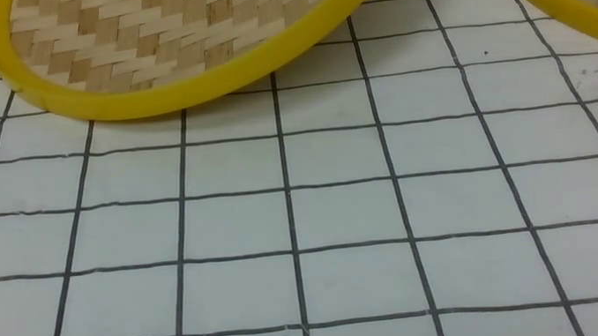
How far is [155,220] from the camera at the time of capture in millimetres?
344

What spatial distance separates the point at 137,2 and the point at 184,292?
225 mm

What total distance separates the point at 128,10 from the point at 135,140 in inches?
4.56

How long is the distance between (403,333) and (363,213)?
0.216 feet

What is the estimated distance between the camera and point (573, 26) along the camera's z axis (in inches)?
17.42

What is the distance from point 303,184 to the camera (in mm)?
358

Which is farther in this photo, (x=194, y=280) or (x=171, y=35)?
(x=171, y=35)

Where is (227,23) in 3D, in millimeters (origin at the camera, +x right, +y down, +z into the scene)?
(-38, -77, 429)

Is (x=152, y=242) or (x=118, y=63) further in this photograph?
(x=118, y=63)

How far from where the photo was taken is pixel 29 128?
40.1cm

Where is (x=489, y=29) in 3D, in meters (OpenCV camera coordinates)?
(0.103, -0.075, 0.449)

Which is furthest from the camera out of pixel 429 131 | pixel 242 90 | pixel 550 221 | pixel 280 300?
pixel 242 90

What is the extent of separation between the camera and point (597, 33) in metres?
0.433

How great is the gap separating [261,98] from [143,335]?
0.158 metres

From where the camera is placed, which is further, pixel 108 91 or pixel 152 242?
pixel 108 91

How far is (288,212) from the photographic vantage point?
34.5cm

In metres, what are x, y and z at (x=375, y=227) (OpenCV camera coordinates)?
(0.032, 0.025, 0.335)

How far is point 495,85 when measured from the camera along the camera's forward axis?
408 millimetres

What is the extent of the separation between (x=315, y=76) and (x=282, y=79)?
1.7cm

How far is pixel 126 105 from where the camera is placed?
1.261ft

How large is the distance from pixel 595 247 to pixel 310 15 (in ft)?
0.530

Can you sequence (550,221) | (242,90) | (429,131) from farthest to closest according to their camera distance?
1. (242,90)
2. (429,131)
3. (550,221)

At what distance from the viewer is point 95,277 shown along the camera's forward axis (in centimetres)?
31.9
